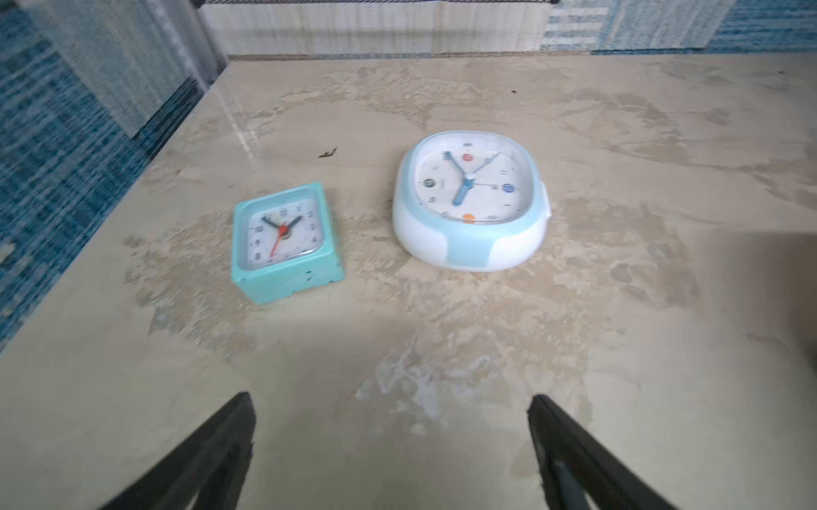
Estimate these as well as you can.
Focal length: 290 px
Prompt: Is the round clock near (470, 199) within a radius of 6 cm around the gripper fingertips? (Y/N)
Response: N.

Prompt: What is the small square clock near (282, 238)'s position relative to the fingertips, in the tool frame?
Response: To get to the small square clock near (282, 238): 6.7 cm left, 1.5 cm up and 9.3 cm forward.

